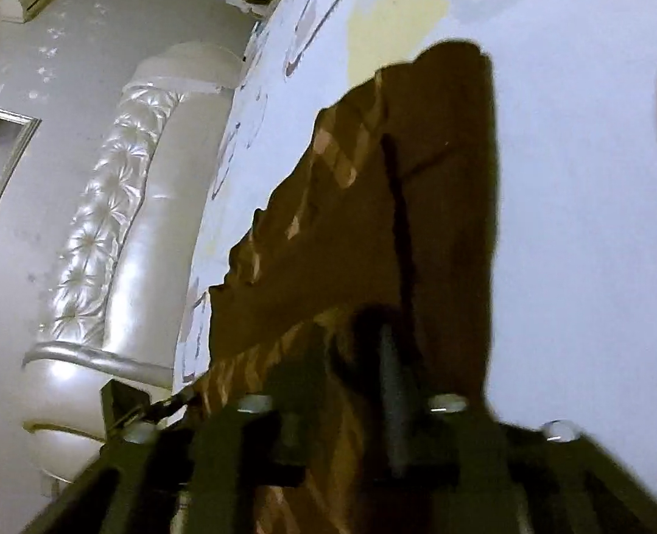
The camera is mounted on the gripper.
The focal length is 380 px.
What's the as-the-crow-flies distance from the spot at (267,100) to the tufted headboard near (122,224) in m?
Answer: 0.860 metres
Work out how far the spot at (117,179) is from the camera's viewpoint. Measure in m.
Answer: 1.266 metres
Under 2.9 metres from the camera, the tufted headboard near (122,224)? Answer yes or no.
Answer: yes
